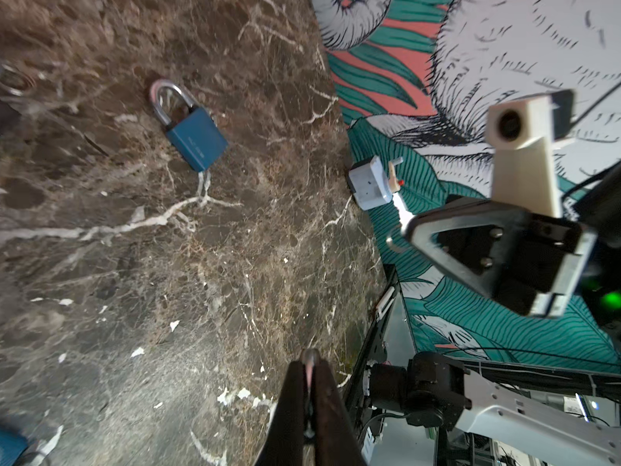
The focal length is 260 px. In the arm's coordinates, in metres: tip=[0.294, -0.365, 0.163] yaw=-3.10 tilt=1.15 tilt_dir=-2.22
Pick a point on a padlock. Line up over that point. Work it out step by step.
Padlock: at (195, 136)
Spot straight below the gripper: (120, 349)
Error right in the image ~ 0.019 m
Error up in the image ~ 0.157 m
Image right, in the arm's axes = (cos(yaw), sin(yaw)) = (cos(-3.10), sin(-3.10)) = (-0.999, -0.042)
Image up, in the arm's axes = (-sin(yaw), cos(yaw)) = (0.042, -0.999)
Move = error right * image right + error up * image up = 0.019 * (-0.999, -0.042) + 0.157 * (0.042, -0.999) = (-0.012, -0.158) m
Target = tip + move = (0.294, -0.365) + (-0.012, -0.158) = (0.282, -0.523) m
Length of the move = sqrt((-0.012)**2 + (-0.158)**2) = 0.158 m
Lined up already (within 0.02 m)? 0.158 >= 0.02, so no
